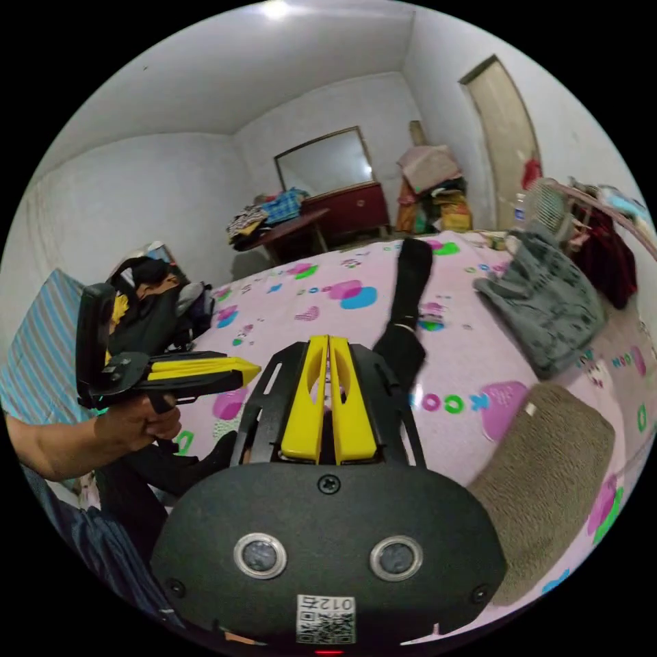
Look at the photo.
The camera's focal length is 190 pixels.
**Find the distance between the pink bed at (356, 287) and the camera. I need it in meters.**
0.709 meters

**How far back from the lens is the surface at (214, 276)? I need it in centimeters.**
244.6 centimeters

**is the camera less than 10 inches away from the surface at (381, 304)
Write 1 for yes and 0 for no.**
0

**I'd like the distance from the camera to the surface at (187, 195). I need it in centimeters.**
184.7 centimeters

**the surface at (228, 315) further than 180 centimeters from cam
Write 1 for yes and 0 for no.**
0

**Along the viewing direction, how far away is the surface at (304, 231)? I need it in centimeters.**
224.1 centimeters

